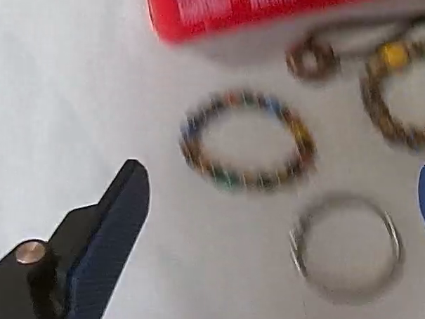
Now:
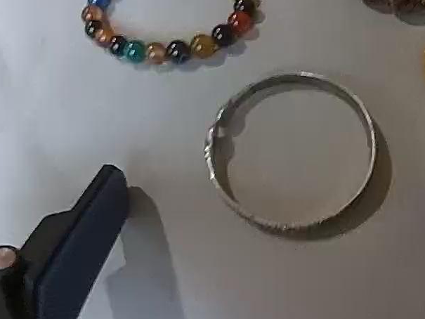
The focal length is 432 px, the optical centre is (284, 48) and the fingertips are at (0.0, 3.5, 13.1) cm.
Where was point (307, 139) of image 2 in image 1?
[354, 242]
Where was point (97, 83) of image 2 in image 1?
[204, 202]
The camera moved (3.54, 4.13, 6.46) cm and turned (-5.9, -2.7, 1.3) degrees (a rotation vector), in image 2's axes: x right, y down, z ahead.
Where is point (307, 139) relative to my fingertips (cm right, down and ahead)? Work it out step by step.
In image 1: (354, 242)
Lens distortion: too large to triangulate
Depth ≈ 12.3 cm
Right of the camera = (x - centre x) * depth / focal length = (307 - 284) * 12.3 / 432 = 0.7 cm
Down from the camera = (y - centre y) * depth / focal length = (139 - 48) * 12.3 / 432 = 2.6 cm
Offset = (right, down, depth) - fingertips = (0.7, 2.6, 12.3) - (0.0, 3.5, 13.1) = (0.7, -0.9, -0.8) cm
If I closed now, would that point be between the fingertips? maybe
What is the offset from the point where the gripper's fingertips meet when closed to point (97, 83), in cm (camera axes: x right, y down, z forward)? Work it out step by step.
In image 1: (204, 202)
Lens distortion: noticeable, but triangulation still works here
With the camera's turn undone = (204, 202) rotated by (5.9, 2.7, -1.3) degrees = (230, 154)
Parallax in x = 230 - 97 = 133 px
Pixels from centre = 230 - 284 = -54 px
Depth = (focal length * move right - pixels from centre * move ahead) / parallax = (432 * 3.54 - (-54) * 6.46) / 133 = (1529.28 - (-348.84)) / 133 = 1878.12 / 133 = 14.1 cm
Right of the camera ≈ -6.5 cm
Down from the camera ≈ 1.2 cm
Offset = (right, down, depth) - fingertips = (-6.5, 1.2, 14.1) - (0.0, 3.5, 13.1) = (-6.5, -2.3, 1.0) cm
If I closed now, would that point be between the fingertips? no
